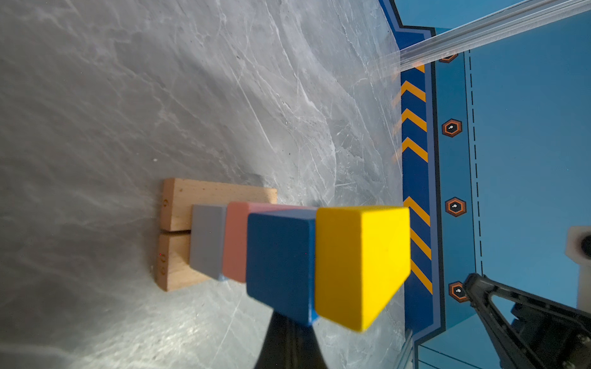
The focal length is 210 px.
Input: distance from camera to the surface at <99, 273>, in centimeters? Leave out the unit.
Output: 9.2
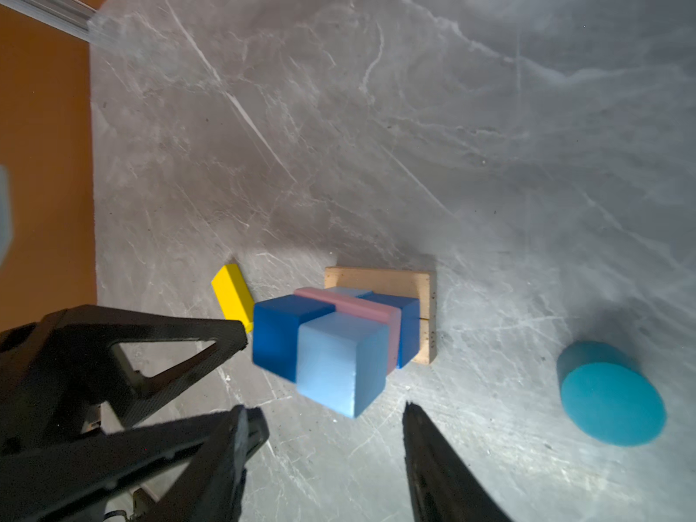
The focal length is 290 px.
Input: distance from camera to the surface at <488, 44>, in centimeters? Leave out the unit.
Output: 16.4
